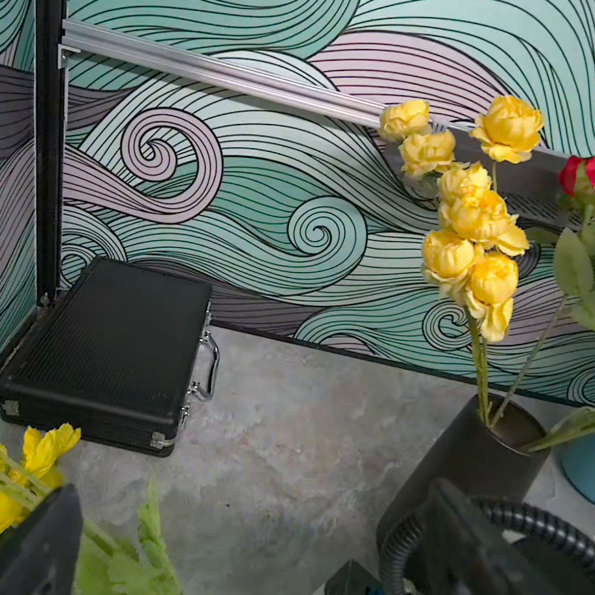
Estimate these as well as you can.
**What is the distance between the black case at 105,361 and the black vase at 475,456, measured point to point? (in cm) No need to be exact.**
About 42 cm

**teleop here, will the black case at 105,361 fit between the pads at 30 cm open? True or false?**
True

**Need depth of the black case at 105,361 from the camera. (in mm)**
About 553 mm

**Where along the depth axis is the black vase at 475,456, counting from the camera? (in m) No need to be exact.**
About 0.40 m

